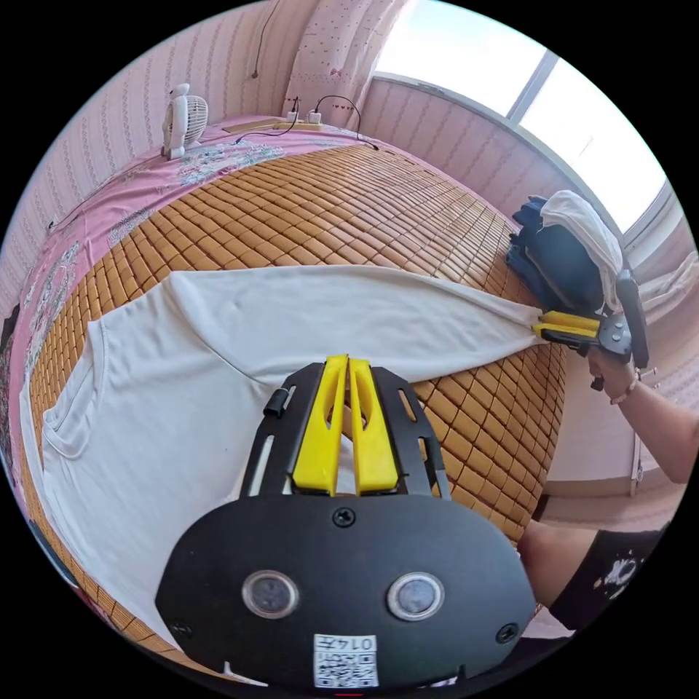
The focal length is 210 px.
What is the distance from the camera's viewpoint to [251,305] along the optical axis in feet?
0.823

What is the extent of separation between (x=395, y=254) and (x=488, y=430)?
341mm

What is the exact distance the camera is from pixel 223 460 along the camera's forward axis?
0.607 feet

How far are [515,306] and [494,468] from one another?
1.151 ft

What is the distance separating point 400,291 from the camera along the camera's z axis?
0.308 metres

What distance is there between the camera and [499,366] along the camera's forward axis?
1.023 feet

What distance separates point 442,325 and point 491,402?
15.0cm

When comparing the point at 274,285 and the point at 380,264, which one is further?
the point at 380,264

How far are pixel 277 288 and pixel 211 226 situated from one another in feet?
0.741

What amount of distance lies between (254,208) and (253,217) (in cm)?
3.2

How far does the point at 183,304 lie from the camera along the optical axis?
0.221 meters

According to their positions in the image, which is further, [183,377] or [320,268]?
[320,268]

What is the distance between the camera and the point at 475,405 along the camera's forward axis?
0.272 metres

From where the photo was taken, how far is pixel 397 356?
10.53 inches

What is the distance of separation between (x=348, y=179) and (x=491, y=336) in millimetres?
534

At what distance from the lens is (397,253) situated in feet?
1.155

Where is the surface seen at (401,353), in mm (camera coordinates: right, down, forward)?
(67, -4, 270)

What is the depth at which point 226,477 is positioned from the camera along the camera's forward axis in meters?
0.180

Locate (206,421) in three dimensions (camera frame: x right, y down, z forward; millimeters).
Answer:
(-167, 74, 194)

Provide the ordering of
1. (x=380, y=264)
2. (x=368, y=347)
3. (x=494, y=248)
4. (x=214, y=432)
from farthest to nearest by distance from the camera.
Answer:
1. (x=494, y=248)
2. (x=380, y=264)
3. (x=368, y=347)
4. (x=214, y=432)

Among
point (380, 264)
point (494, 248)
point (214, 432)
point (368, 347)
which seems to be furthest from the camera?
point (494, 248)

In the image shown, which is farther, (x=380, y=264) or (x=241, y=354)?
(x=380, y=264)

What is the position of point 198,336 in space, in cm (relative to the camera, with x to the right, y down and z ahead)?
(-19.7, -2.5, 21.9)
